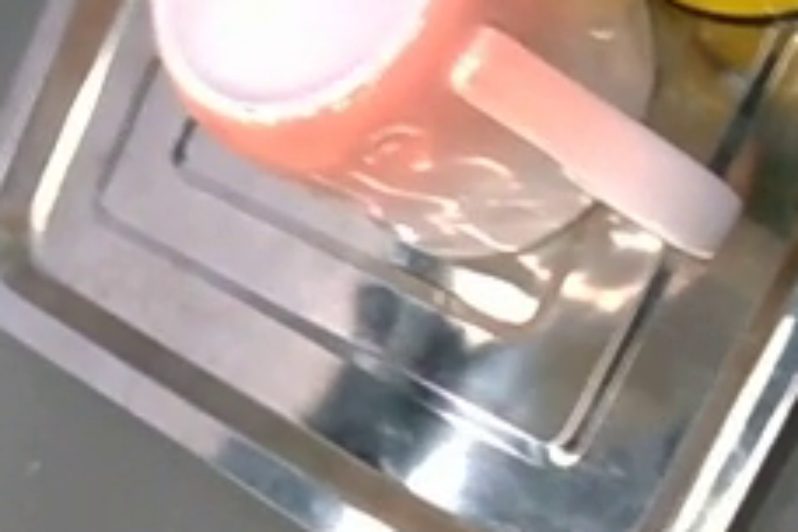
- Counting the handle near (610, 155) and the pink mug near (393, 22), how many lie further right in the image than the pink mug near (393, 22): none or one?
- one
- Suppose someone at the camera is told the pink mug near (393, 22) is leftward of the handle near (610, 155). Were they told the truth?
- yes
